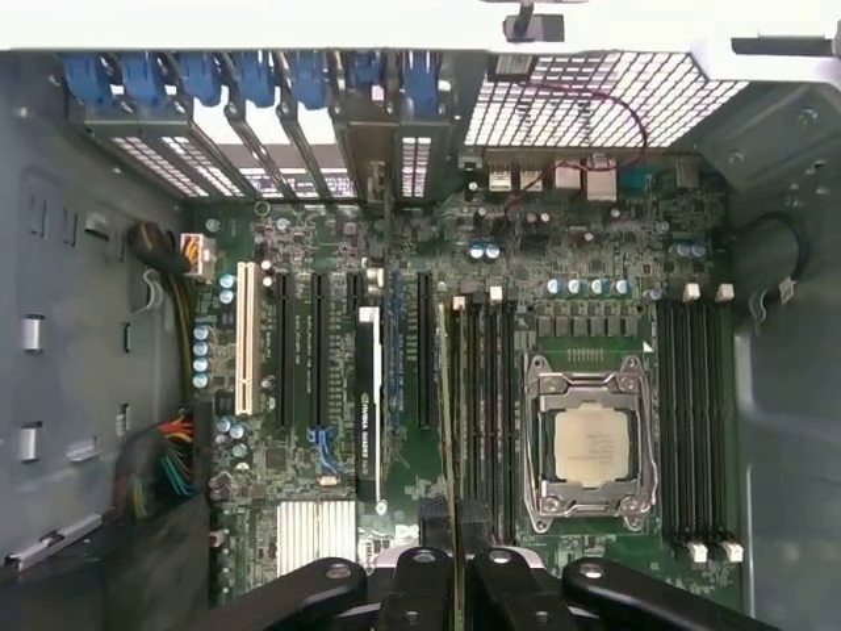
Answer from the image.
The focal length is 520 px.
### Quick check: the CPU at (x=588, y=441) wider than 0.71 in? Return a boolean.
true

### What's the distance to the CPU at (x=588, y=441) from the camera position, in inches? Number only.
11.8

